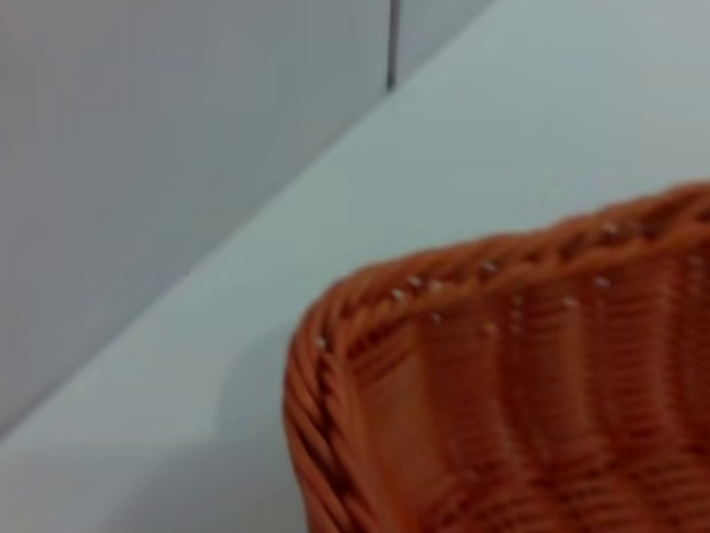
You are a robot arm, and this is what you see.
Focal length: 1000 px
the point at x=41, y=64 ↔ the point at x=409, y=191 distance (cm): 16.3
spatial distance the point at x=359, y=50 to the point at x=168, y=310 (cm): 11.8
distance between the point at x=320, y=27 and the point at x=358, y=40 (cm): 2.8
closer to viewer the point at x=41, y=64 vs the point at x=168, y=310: point at x=41, y=64
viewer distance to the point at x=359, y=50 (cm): 36.5
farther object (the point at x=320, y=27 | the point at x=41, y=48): point at x=320, y=27
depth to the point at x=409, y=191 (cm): 37.7
